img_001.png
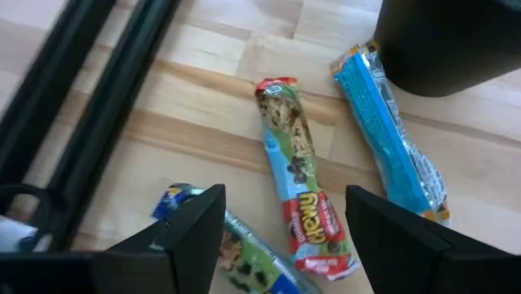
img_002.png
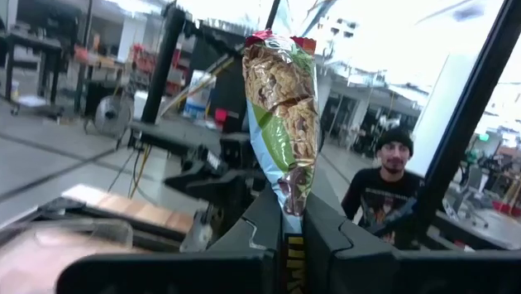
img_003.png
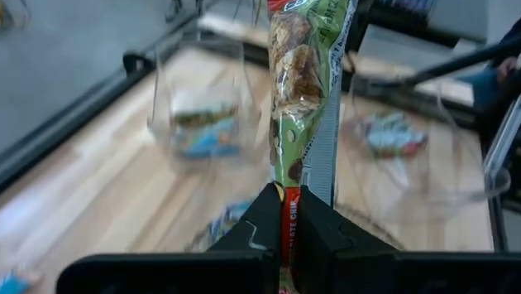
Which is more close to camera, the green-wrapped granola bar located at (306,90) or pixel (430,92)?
That's the green-wrapped granola bar located at (306,90).
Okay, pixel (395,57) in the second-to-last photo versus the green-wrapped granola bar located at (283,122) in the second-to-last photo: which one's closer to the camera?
It looks like the green-wrapped granola bar located at (283,122) in the second-to-last photo is nearer.
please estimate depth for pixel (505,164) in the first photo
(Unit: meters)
Approximately 0.182 m.
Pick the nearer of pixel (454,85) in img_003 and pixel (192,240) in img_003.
That's pixel (192,240) in img_003.
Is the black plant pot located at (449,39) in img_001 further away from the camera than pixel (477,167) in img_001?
nope
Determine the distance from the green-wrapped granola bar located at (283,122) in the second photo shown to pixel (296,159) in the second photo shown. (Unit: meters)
0.014 m or so.
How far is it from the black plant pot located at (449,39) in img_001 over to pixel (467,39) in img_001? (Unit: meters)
~0.008 m
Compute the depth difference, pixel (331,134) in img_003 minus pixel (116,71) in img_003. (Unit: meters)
-1.866 m.
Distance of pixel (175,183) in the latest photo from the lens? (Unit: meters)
Roughly 0.447 m from the viewpoint.
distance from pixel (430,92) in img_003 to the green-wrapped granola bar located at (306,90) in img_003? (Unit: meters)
About 0.634 m, straight-line.
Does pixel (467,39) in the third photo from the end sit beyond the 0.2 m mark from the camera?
nope
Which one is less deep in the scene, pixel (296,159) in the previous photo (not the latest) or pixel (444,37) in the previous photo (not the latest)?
Pixel (296,159) in the previous photo (not the latest) sits closer.
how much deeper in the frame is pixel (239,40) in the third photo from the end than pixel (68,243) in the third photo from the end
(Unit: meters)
Close to 0.045 m.
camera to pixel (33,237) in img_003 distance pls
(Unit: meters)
The camera is 0.372 m from pixel (33,237) in img_003.
